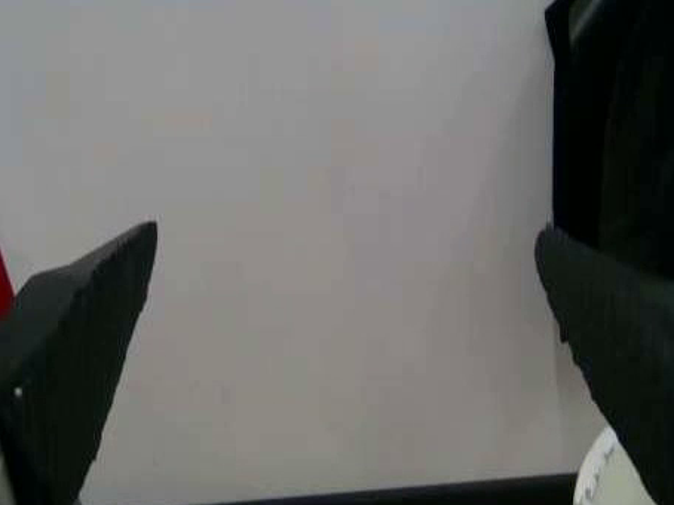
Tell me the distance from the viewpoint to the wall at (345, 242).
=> Maybe 52.8 centimetres.
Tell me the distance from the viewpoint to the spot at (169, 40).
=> Maybe 46.8 centimetres.
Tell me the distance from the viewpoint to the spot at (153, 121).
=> Maybe 49.3 centimetres.
